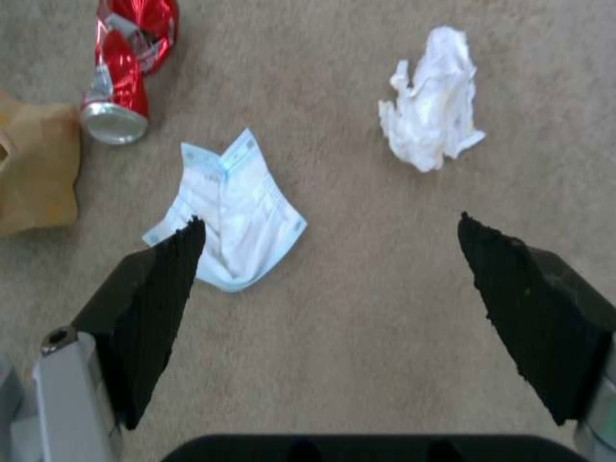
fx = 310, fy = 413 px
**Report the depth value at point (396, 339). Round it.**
Approximately 27 centimetres

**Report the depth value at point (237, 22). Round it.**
Approximately 32 centimetres

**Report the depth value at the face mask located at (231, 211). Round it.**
Approximately 27 centimetres

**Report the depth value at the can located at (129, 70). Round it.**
Approximately 27 centimetres

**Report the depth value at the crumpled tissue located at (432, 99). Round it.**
Approximately 27 centimetres

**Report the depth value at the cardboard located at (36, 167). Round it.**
Approximately 26 centimetres

